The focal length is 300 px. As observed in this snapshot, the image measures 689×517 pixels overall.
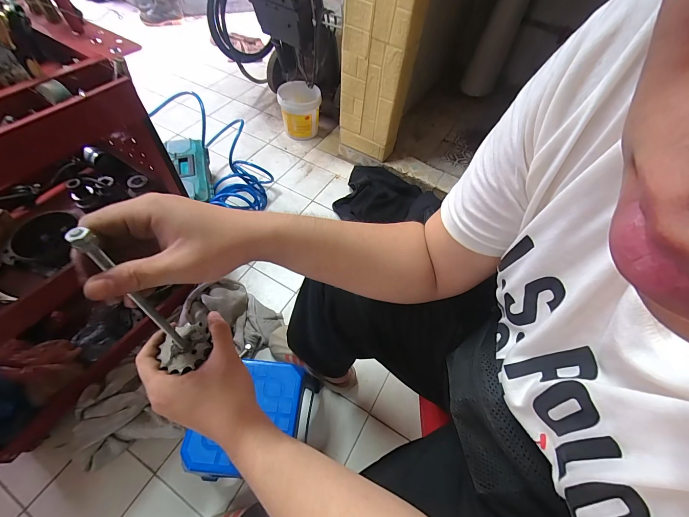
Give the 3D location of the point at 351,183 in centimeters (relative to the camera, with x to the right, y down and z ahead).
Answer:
(3.3, -33.8, 134.1)

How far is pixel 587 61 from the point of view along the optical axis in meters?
0.19

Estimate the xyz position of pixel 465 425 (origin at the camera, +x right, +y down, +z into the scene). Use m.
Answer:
(0.131, 0.181, 0.323)

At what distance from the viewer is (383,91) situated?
1147 mm

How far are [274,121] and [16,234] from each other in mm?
1296

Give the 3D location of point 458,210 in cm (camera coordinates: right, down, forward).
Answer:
(11.8, -4.9, 30.9)

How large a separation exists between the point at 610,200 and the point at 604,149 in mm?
32

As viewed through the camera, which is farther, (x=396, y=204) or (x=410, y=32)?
(x=396, y=204)

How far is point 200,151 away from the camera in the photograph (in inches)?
48.36

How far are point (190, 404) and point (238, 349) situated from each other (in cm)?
63.8

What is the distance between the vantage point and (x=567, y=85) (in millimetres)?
196

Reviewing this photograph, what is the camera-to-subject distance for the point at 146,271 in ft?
0.72

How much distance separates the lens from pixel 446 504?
309 mm

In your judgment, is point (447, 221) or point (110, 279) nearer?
point (110, 279)

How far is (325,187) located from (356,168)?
0.20m

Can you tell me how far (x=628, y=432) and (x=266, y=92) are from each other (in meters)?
2.16

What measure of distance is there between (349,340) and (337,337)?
44 millimetres

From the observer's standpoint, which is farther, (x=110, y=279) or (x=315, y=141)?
(x=315, y=141)

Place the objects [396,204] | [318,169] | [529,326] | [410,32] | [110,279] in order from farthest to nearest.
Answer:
[318,169]
[396,204]
[410,32]
[529,326]
[110,279]

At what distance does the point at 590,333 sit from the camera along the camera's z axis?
0.734 feet

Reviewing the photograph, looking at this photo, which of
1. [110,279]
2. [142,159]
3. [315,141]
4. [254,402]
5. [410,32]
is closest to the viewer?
[110,279]

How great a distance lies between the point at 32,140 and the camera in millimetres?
715

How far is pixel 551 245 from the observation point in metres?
0.23
